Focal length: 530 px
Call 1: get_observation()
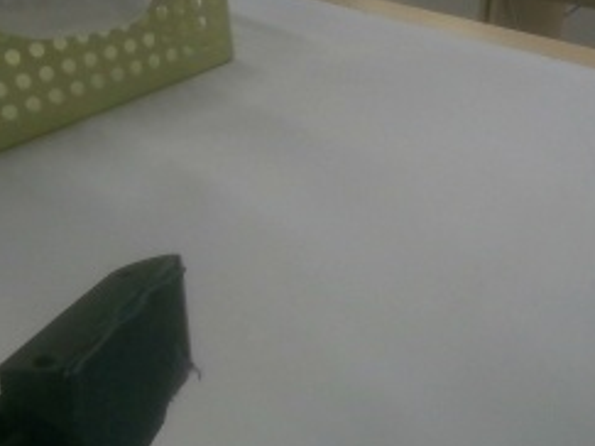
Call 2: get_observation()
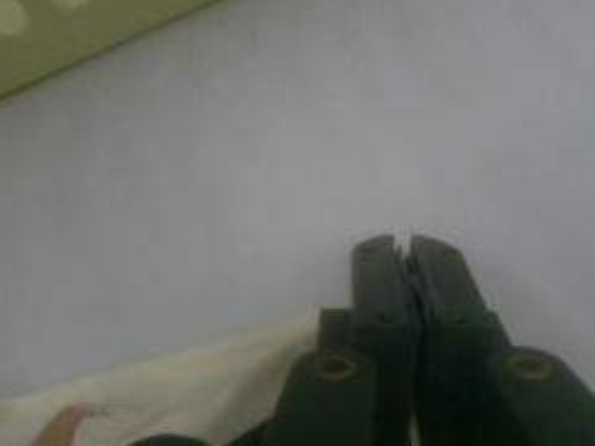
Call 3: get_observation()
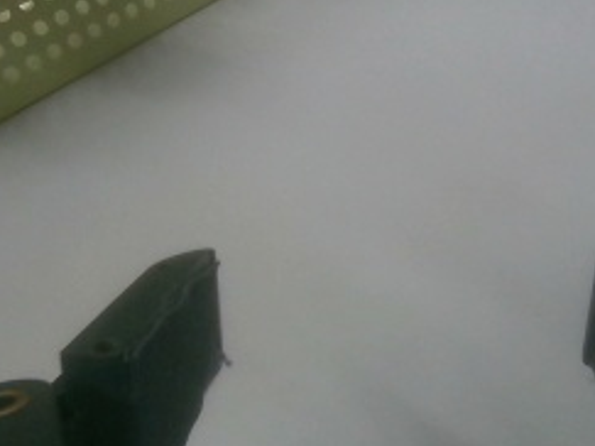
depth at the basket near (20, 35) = 34.6 centimeters
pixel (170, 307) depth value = 7.7 centimeters
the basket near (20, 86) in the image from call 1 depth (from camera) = 35.8 centimeters
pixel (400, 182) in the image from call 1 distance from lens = 29.4 centimeters
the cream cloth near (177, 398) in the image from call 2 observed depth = 9.2 centimeters
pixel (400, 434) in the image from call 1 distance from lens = 17.7 centimeters
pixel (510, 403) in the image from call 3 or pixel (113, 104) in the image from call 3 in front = pixel (510, 403) in the image from call 3
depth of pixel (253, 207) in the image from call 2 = 12.4 centimeters
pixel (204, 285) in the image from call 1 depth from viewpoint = 24.5 centimeters
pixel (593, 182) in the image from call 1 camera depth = 27.7 centimeters
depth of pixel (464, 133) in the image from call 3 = 24.1 centimeters
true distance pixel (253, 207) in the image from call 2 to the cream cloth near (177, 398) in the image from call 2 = 4.7 centimeters
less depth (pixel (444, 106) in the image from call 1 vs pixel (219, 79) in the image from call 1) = pixel (444, 106) in the image from call 1
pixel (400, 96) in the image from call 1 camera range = 37.9 centimeters
